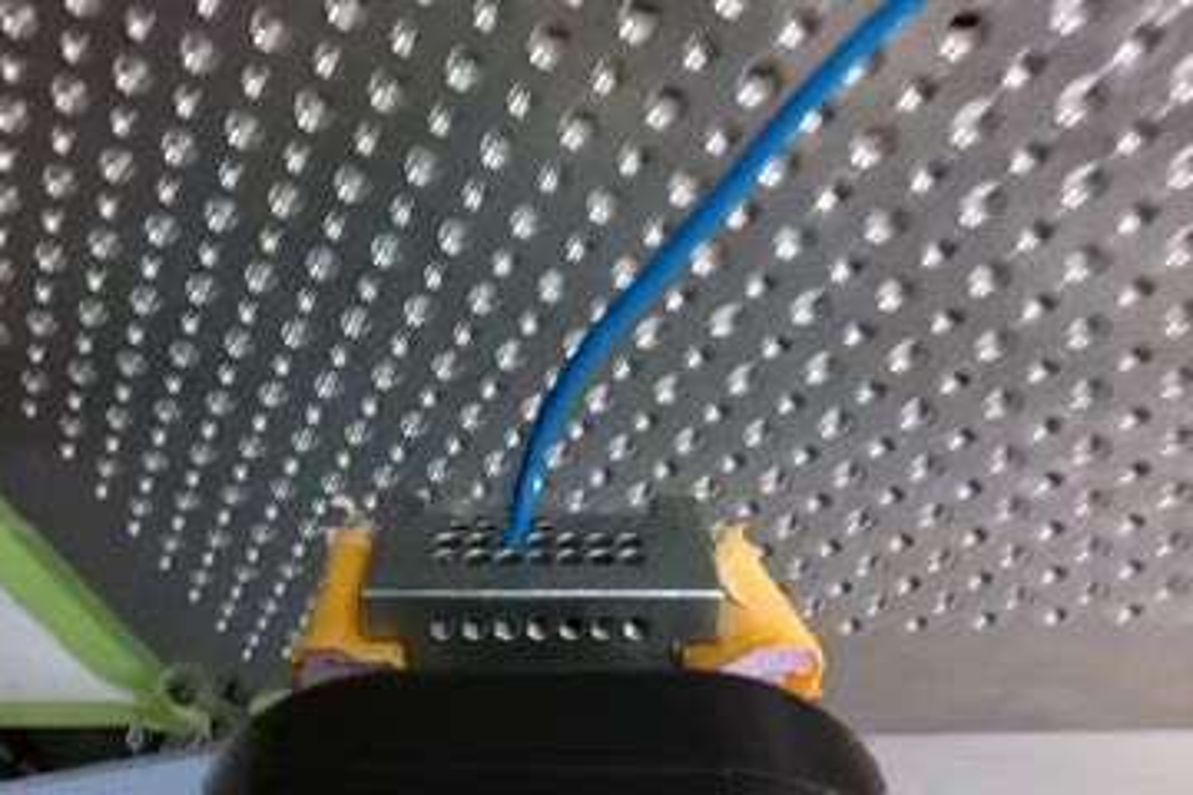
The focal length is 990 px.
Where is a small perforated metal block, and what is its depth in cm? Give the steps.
Position in the image: (591, 601)
Opposite edges: (365, 588), (717, 583)
Apparent span = √((717 - 365)² + (588 - 583)²) = 352 px
True span ≈ 3.9 cm
Distance from the camera = focal length · true span / apparent span = 990 · 3.9 / 352 = 11.0 cm
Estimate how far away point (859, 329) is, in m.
0.248
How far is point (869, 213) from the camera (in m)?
0.226
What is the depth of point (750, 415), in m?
0.273
